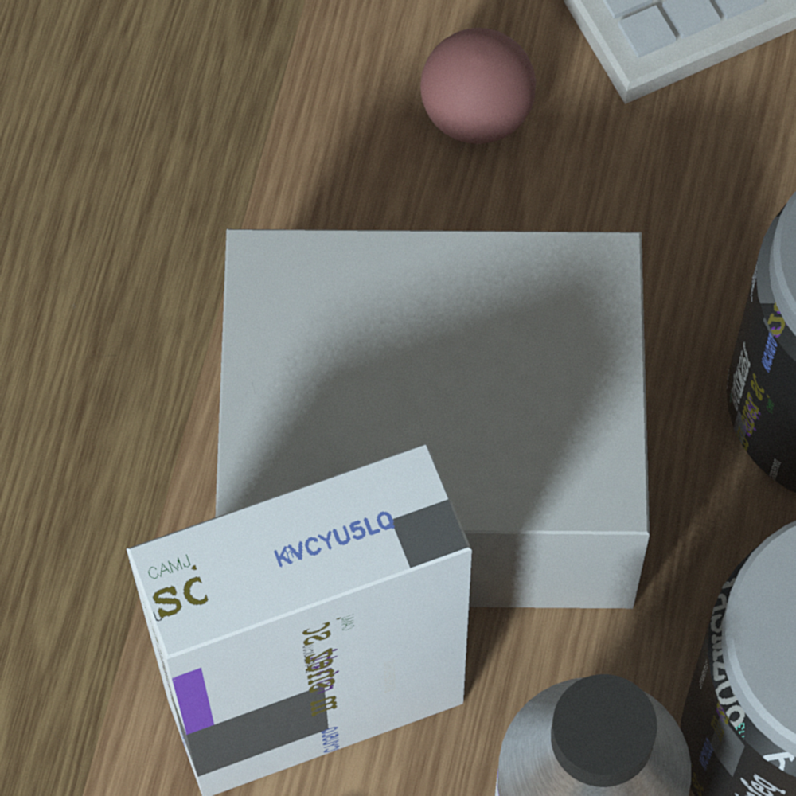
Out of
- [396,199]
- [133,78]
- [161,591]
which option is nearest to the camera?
[161,591]

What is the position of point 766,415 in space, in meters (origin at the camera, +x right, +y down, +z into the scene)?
(0.126, 0.006, 0.952)

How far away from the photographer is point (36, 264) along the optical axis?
1.709 meters

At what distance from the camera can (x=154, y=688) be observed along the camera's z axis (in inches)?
37.97

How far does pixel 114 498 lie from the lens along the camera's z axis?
1648 mm

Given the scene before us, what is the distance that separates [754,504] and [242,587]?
9.72 inches

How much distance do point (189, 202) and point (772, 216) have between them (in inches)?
29.23

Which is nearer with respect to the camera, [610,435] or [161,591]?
[161,591]

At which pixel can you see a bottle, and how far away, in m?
(594, 743), 0.796 m

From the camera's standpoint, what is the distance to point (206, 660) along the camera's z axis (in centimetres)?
82.0

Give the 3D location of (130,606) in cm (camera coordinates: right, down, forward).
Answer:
(-15.6, 12.1, 162.2)

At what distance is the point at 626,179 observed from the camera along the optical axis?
3.417 feet

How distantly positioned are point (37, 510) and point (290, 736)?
29.43 inches

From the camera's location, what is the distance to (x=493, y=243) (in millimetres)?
947

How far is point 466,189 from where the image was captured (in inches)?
40.95

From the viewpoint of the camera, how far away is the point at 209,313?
66.75 inches

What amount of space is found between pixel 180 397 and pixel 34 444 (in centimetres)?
9.1

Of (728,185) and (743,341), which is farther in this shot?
(728,185)
